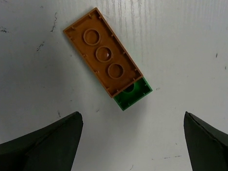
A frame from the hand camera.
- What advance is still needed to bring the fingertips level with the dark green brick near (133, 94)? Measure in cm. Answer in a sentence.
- The dark green brick near (133, 94) lies ahead of the gripper tips, along the gripper axis, by 2.2 cm.
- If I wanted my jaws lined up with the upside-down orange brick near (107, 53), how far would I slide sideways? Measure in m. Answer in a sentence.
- To line the gripper up with the upside-down orange brick near (107, 53), it needs to move 0.021 m to the left.
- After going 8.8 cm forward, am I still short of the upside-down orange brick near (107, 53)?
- No
